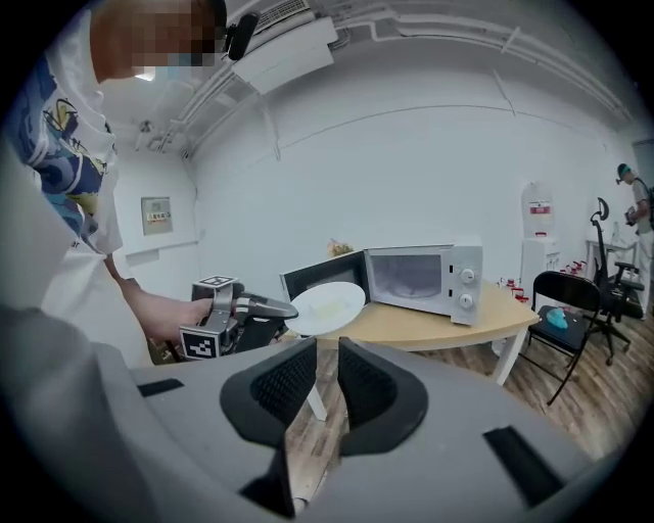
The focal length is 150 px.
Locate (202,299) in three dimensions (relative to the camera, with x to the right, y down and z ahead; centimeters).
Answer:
(-19.6, 6.2, 20.1)

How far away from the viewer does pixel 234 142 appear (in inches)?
64.74

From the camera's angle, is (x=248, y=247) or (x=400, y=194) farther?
(x=248, y=247)

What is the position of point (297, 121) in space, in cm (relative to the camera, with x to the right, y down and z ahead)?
(-32.7, -155.2, 136.1)

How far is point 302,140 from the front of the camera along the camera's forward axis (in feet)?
4.504

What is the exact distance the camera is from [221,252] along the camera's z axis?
75.54 inches

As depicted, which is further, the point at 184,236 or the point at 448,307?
the point at 184,236

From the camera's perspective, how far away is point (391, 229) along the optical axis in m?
1.222

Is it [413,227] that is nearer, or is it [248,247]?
[413,227]

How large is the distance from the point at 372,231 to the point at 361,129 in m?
0.997

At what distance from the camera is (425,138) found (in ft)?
3.323

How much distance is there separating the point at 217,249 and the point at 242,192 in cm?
90.8

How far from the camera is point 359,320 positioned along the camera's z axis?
0.551m

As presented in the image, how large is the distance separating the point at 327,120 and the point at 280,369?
1.924 metres

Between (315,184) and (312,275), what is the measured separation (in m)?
1.189

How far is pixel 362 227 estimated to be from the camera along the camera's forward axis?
1.300 meters

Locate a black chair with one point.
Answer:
[573,301]

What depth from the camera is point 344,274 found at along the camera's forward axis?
0.578 m
